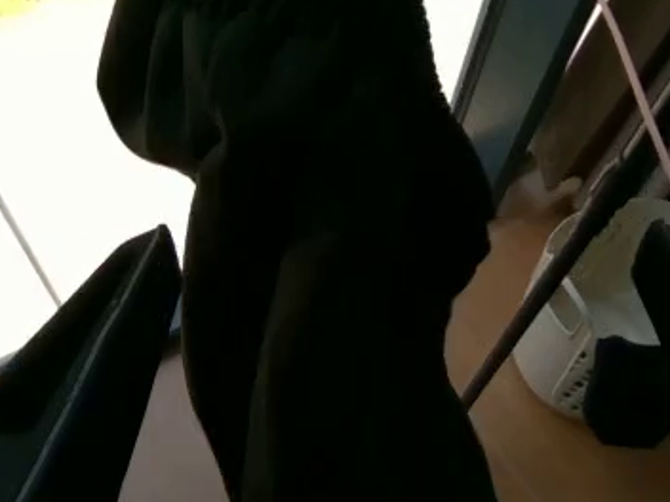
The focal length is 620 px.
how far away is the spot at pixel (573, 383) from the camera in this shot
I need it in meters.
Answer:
I'd say 1.19 m.
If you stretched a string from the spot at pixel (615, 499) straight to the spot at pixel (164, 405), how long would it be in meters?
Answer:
It comes to 0.93 m.
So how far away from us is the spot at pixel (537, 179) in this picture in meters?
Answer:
Roughly 1.67 m.
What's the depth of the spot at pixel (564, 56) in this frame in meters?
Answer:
I'd estimate 1.20 m.
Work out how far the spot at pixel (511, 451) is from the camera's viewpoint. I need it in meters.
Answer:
About 1.25 m.
